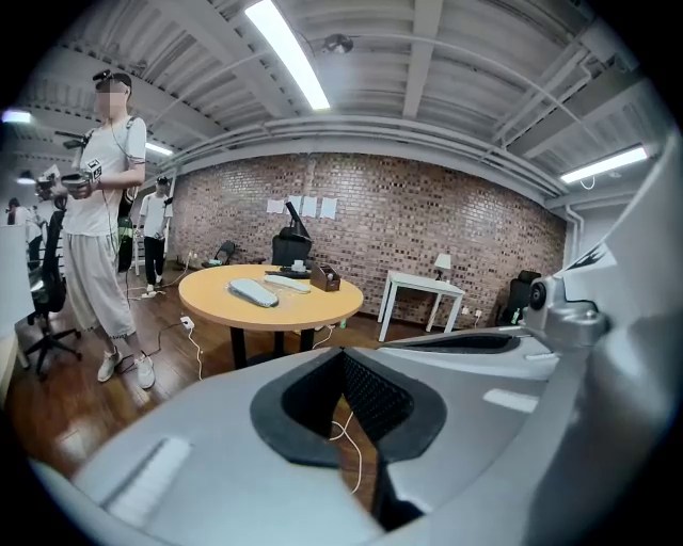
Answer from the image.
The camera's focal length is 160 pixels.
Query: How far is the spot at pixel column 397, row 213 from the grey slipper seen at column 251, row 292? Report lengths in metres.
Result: about 2.066 m
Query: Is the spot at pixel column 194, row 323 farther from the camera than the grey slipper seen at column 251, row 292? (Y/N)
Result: Y
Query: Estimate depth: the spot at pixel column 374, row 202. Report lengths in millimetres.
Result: about 2111 mm
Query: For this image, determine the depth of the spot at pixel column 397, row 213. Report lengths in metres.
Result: about 2.069 m
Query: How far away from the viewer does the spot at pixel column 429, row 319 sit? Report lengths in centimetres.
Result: about 208.0 cm
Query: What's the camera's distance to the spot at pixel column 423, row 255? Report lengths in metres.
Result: about 2.068 m
